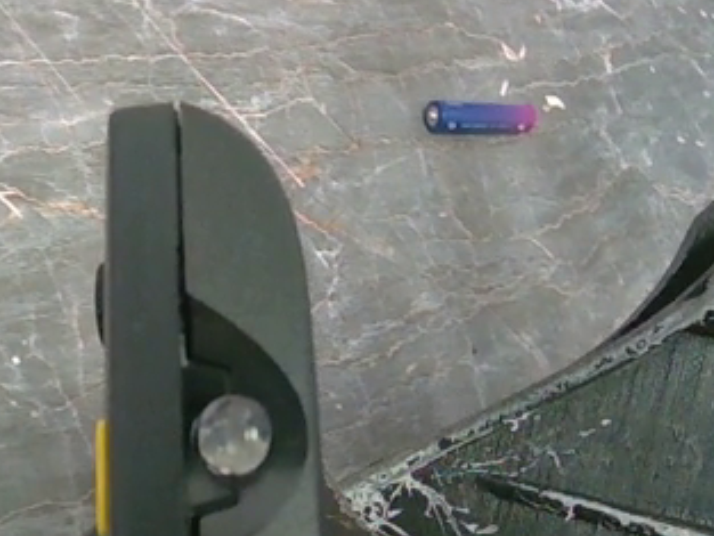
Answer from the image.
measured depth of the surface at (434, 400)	27.7 centimetres
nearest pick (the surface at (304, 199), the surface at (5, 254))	the surface at (5, 254)
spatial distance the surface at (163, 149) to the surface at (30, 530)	15.3 centimetres
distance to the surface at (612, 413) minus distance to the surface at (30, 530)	-5.0 centimetres
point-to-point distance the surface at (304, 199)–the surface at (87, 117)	7.0 centimetres
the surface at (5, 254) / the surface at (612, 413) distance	15.7 centimetres
